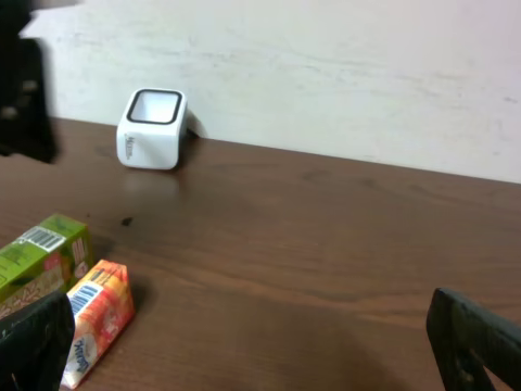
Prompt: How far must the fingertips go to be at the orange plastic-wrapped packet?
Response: 18.1 centimetres

